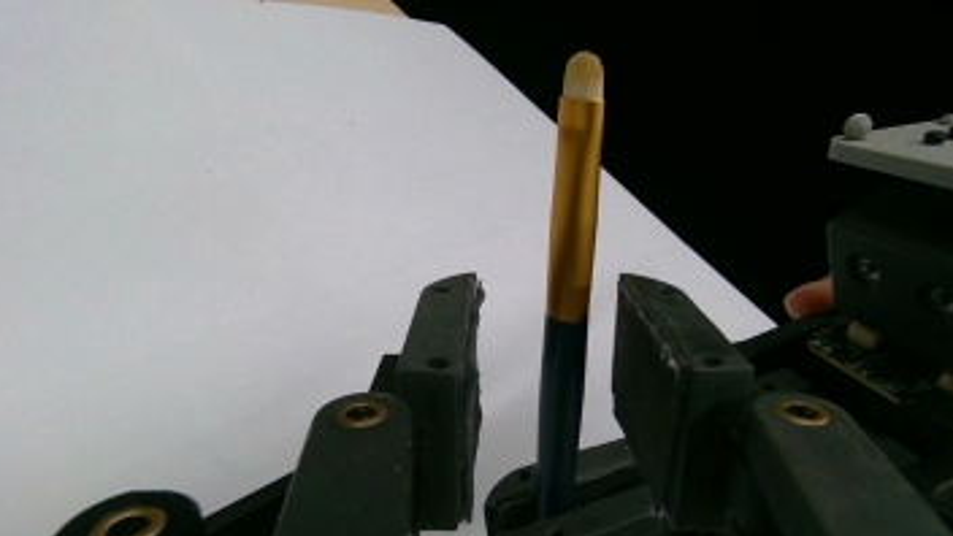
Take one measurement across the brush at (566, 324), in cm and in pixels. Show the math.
Physical size: about 8.5 cm
Edges: (555, 516), (584, 51)
Apparent size = sqrt((584 - 555)^2 + (516 - 51)^2) = 466 px
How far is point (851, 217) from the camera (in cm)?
13.3
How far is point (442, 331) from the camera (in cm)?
8.8
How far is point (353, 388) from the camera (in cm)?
23.8
